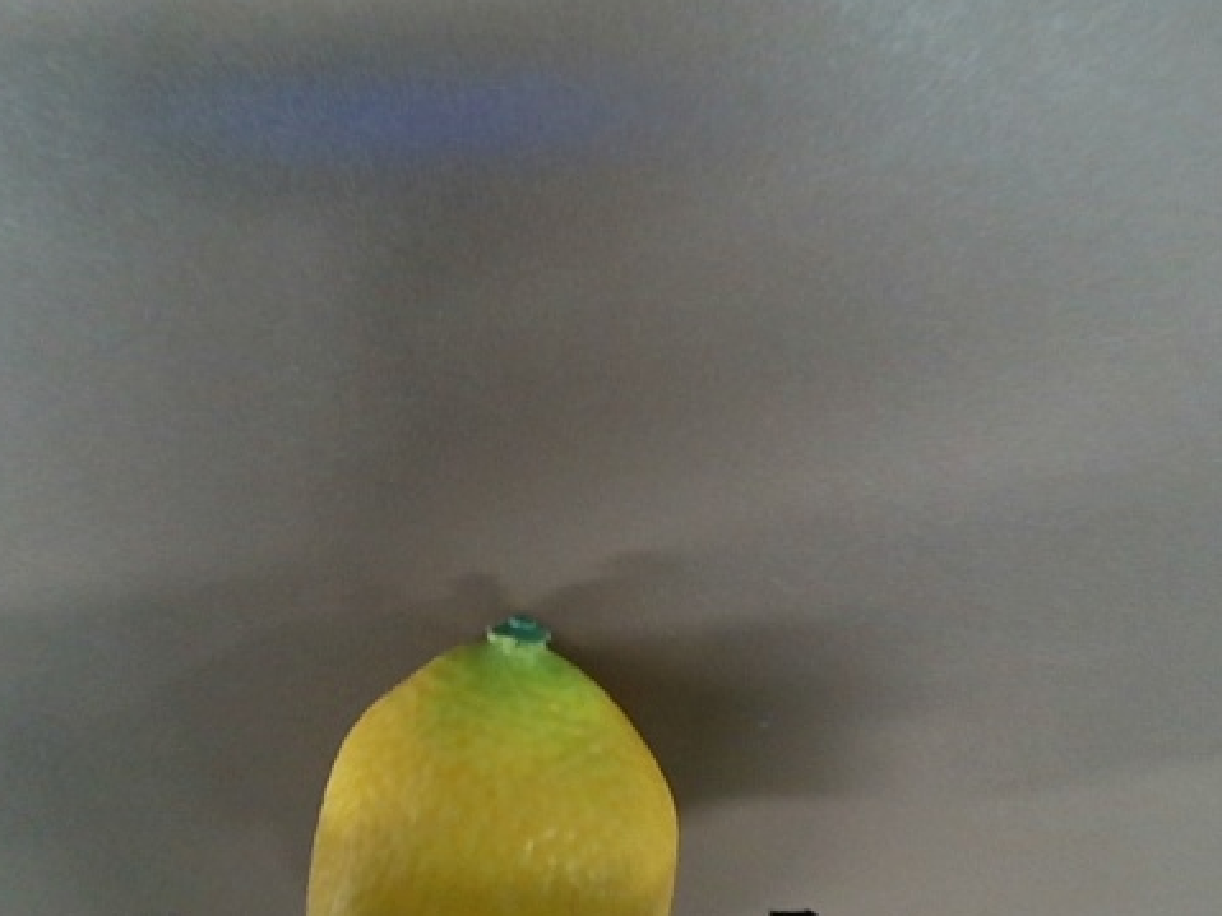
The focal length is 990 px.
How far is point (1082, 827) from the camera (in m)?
0.190
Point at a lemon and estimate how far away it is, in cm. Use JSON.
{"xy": [496, 843], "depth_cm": 14.4}
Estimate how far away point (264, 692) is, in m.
0.194
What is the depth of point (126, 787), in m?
0.211
